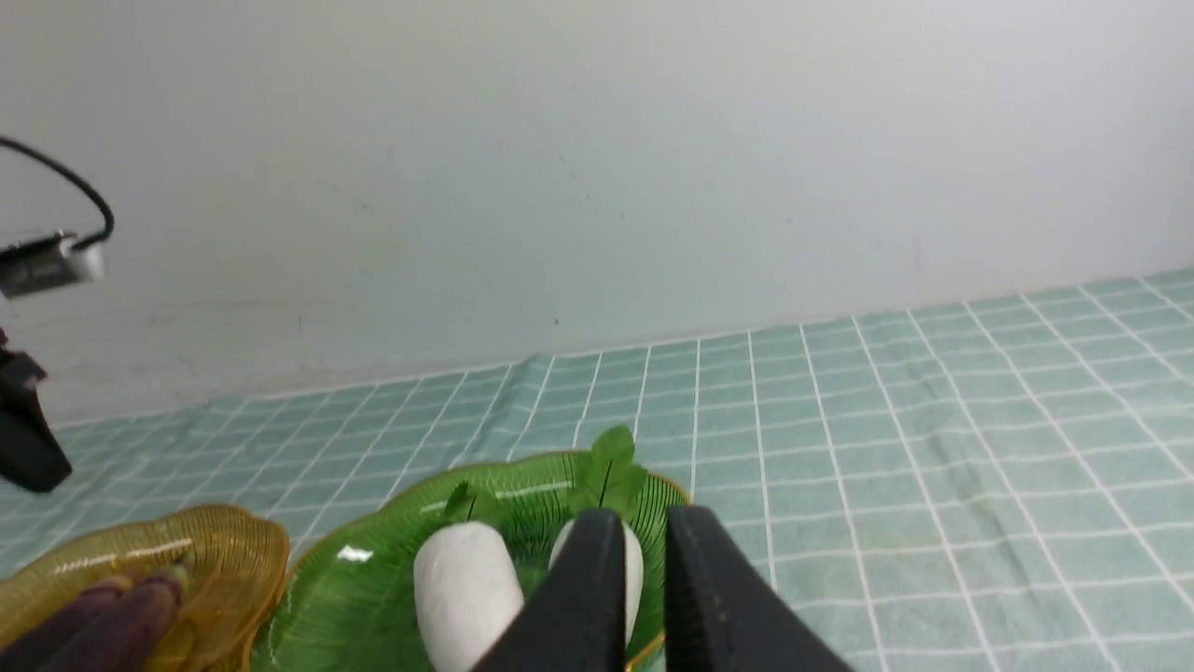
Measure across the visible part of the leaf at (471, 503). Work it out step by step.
Actual size ≈ 3.7 cm
Edge pixels: (447, 501), (504, 506)
Apparent size = √((504 − 447)² + (506 − 501)²) = 57 px
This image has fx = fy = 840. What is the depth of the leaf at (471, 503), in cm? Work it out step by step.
Distance from the camera = focal length × actual size ÷ apparent size = 840 × 3.7 ÷ 57 = 54.5 cm
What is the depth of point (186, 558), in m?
0.581
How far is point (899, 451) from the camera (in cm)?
57.0
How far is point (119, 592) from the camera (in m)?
0.570
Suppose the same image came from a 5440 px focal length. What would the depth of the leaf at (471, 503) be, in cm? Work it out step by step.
Distance from the camera = focal length × actual size ÷ apparent size = 5440 × 3.7 ÷ 57 = 353.1 cm
